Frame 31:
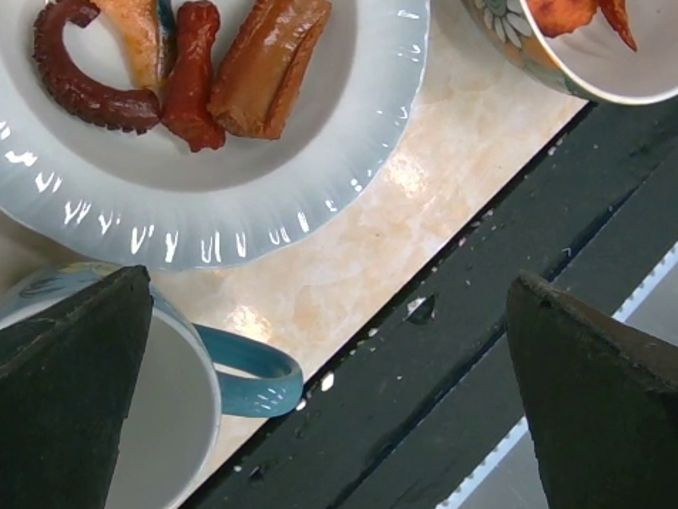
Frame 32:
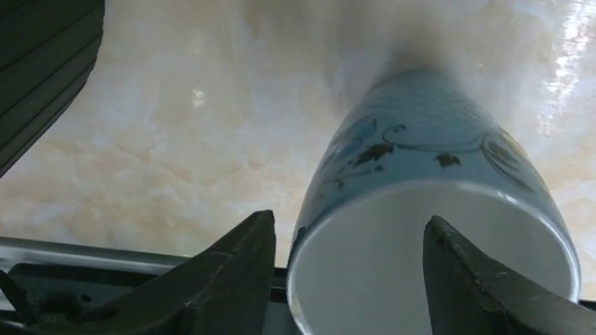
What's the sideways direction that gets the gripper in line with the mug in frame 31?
left
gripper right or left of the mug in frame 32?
left
